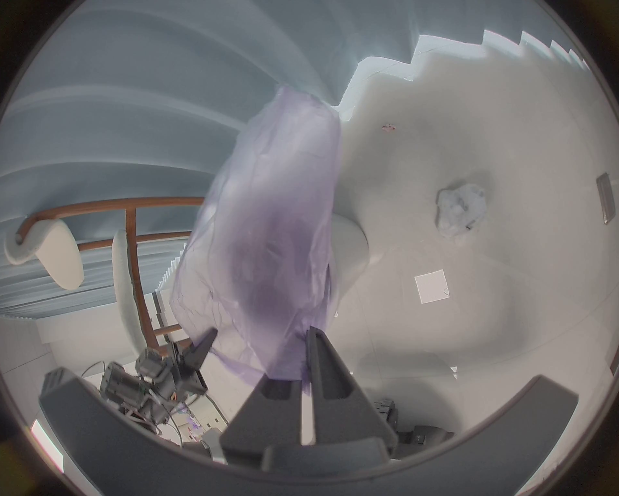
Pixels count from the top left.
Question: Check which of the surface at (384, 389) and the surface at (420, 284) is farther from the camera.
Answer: The surface at (384, 389).

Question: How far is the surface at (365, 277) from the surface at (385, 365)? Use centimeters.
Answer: 26.4 centimetres.

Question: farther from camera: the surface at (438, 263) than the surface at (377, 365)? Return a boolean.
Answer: False

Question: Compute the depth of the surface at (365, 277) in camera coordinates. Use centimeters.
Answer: 40.6 centimetres.

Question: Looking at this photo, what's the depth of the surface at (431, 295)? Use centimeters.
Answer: 32.0 centimetres.

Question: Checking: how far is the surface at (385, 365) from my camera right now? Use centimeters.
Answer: 38.2 centimetres.

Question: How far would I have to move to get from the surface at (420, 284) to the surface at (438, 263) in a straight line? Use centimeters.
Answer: 6.3 centimetres.

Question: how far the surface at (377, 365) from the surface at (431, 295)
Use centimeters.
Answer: 25.1 centimetres.

